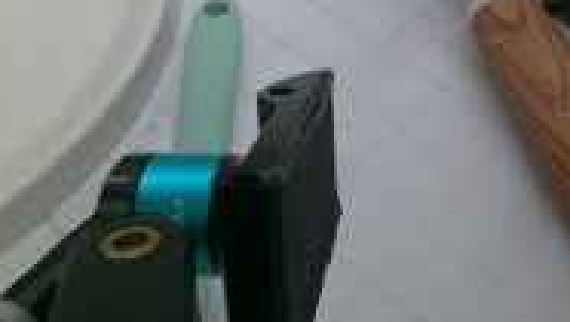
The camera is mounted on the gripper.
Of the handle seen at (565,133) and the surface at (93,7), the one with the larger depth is the surface at (93,7).
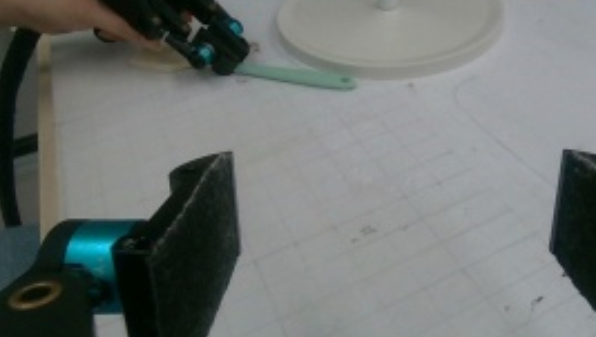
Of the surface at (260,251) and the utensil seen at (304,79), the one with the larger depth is the utensil seen at (304,79).
